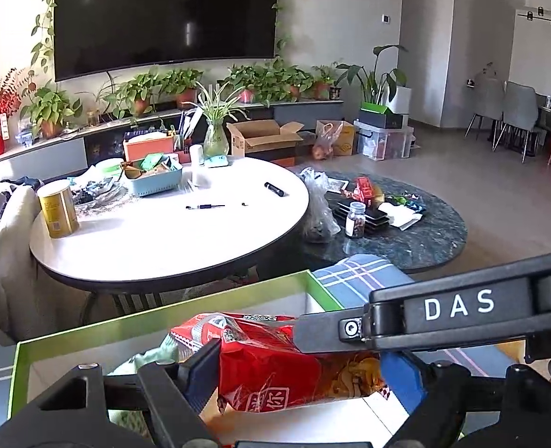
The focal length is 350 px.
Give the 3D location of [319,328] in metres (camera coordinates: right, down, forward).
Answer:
(0.016, 0.038, 0.126)

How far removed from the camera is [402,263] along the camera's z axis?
0.790 meters

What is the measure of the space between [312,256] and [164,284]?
1.188ft

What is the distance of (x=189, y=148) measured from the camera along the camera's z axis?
1.130 metres

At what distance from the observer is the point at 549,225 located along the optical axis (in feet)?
6.257

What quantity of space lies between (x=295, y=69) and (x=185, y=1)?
1001 millimetres

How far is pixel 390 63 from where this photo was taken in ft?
9.925

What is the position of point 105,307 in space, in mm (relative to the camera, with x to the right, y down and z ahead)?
(-607, 276, 1120)

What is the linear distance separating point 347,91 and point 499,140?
86.67 inches

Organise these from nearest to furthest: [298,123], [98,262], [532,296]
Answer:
1. [532,296]
2. [98,262]
3. [298,123]

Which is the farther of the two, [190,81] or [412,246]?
[190,81]

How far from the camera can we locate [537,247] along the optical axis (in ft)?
5.376

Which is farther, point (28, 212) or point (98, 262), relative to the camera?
point (28, 212)

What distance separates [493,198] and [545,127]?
242.5 centimetres

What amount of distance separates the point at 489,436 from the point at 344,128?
2.712m

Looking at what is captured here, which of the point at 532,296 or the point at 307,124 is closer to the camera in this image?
the point at 532,296

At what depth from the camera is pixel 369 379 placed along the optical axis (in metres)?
0.140

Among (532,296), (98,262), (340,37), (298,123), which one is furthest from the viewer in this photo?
(340,37)

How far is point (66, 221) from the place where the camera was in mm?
728

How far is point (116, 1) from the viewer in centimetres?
177.5

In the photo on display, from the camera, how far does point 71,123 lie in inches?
75.41

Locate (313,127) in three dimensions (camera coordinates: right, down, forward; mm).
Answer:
(291, -769, 2717)

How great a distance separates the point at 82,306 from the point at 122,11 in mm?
1868
